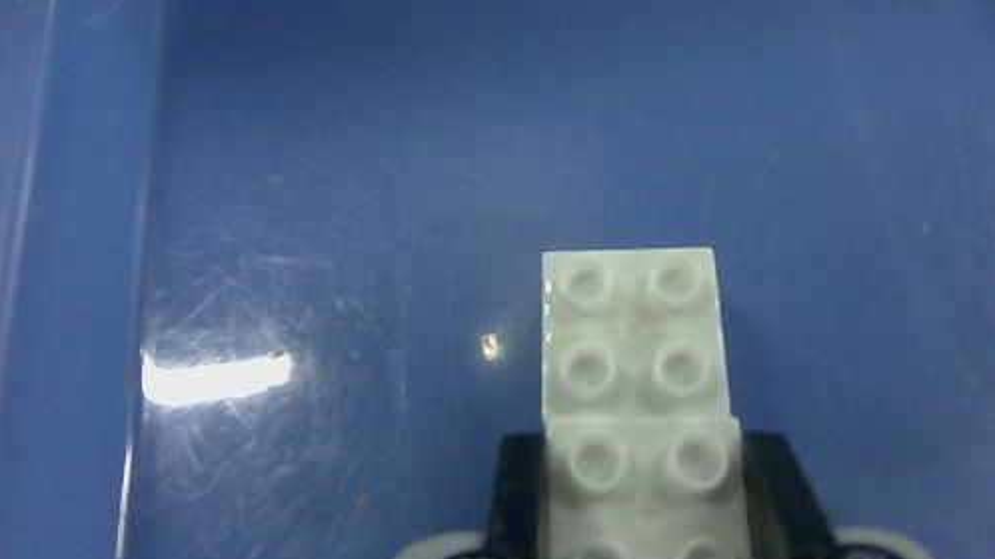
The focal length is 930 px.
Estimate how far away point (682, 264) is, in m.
0.170
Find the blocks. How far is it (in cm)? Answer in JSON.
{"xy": [630, 346], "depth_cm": 16.3}
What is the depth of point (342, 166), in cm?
20.8
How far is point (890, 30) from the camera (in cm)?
22.4
